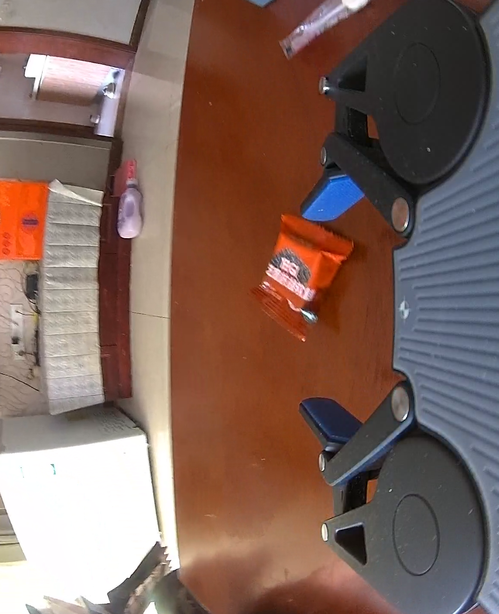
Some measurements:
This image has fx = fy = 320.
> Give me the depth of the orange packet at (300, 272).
0.19m
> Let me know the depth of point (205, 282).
0.30m
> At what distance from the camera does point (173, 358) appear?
0.36m
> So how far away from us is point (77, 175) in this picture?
1.71m
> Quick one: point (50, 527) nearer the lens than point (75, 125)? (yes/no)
yes
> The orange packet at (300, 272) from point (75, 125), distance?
3.60m
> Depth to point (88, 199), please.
1.43m
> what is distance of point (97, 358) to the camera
1.56m
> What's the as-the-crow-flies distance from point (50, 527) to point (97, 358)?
1.01m
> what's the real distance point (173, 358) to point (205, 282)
0.11m
